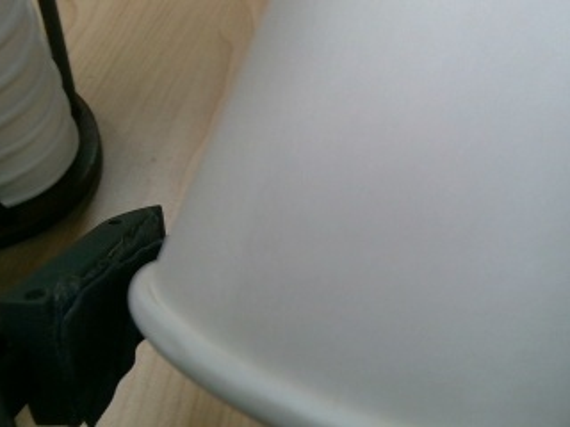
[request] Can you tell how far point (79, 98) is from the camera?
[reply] 21.2 cm
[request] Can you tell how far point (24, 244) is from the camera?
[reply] 18.3 cm
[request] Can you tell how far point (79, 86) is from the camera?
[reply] 23.3 cm
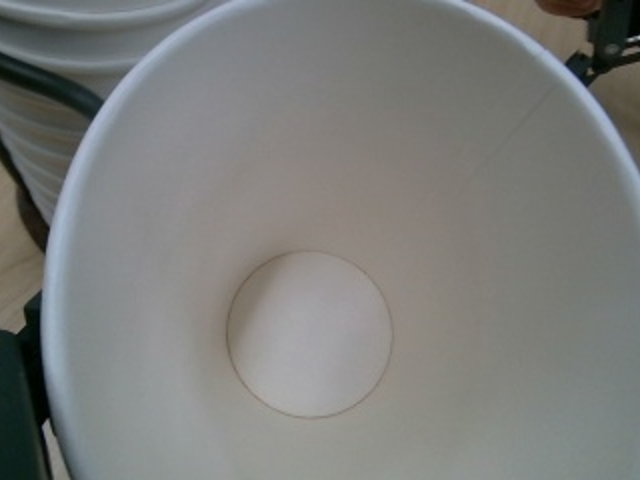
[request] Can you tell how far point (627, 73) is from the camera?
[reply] 45.2 cm
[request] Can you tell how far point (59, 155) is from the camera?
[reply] 14.0 cm
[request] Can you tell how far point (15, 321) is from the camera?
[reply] 18.7 cm
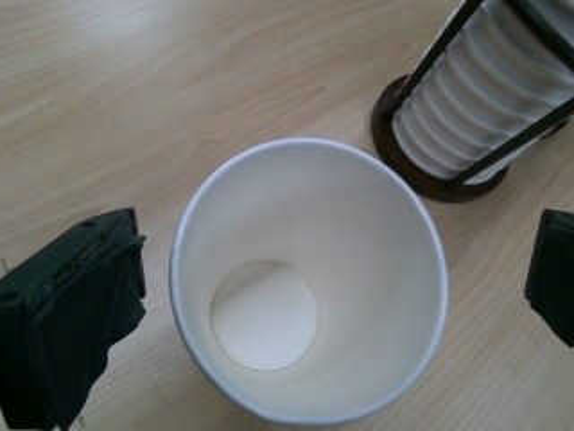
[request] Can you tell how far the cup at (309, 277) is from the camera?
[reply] 21.7 cm
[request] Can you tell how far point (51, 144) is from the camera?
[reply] 23.0 cm
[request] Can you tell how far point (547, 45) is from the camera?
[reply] 15.6 cm
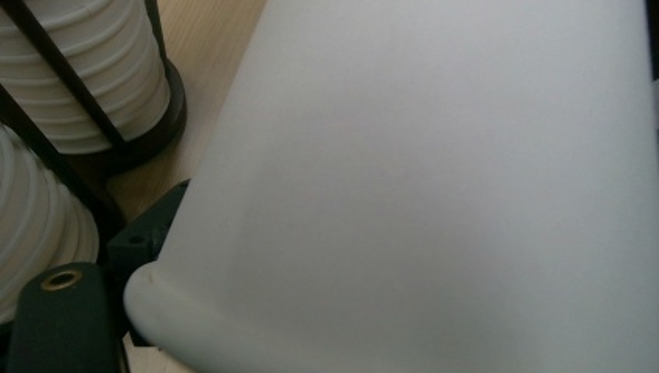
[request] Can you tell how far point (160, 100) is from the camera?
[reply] 20.6 cm
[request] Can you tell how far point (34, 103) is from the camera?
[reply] 15.2 cm
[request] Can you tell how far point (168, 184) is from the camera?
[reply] 20.8 cm
